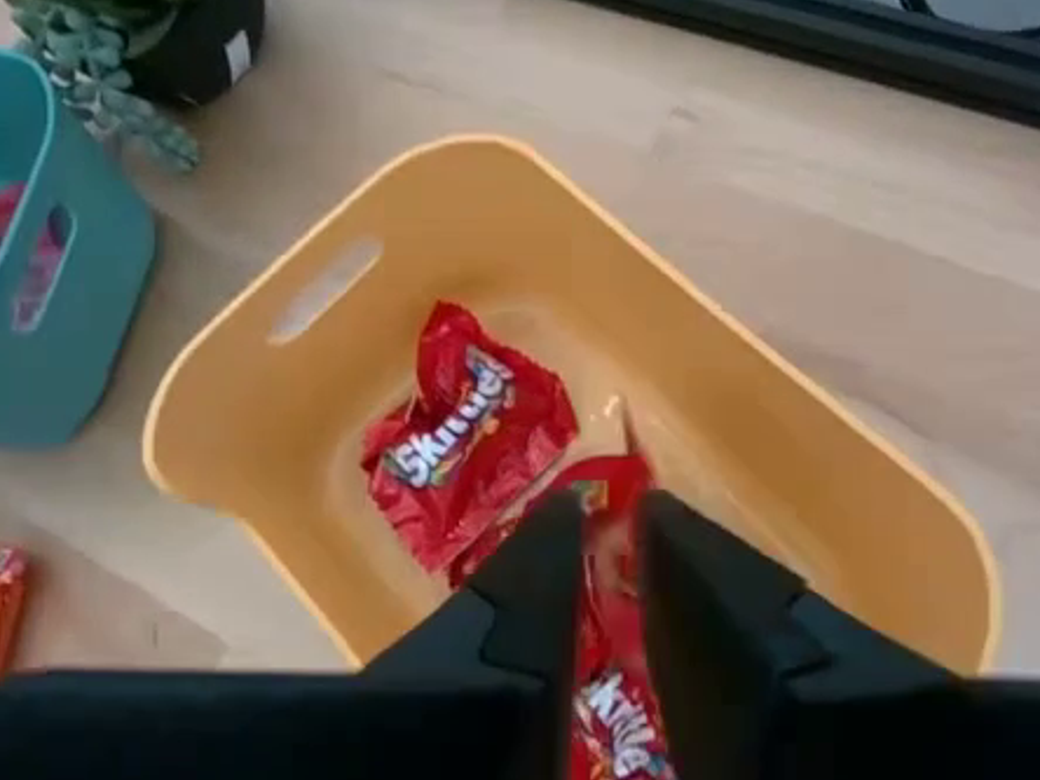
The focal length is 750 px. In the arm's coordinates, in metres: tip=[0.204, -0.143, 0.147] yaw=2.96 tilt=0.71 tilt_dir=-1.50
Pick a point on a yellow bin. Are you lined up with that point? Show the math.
Yellow bin: at (469, 226)
Where the gripper would land if lowered straight down: (665, 582)
Error right in the image ~ -0.056 m
Error up in the image ~ 0.113 m
Image right, in the arm's axes = (cos(yaw), sin(yaw)) = (cos(2.96), sin(2.96)) = (-0.984, 0.181)
Image up, in the arm's axes = (-sin(yaw), cos(yaw)) = (-0.181, -0.984)
Move = error right * image right + error up * image up = -0.056 * (-0.984, 0.181) + 0.113 * (-0.181, -0.984) = (0.035, -0.121) m
Goal = tip + move = (0.204, -0.143) + (0.035, -0.121) = (0.239, -0.264) m
Distance to move = sqrt(0.035**2 + (-0.121)**2) = 0.126 m
Lined up (within 0.02 m)? 0.126 >= 0.02, so no
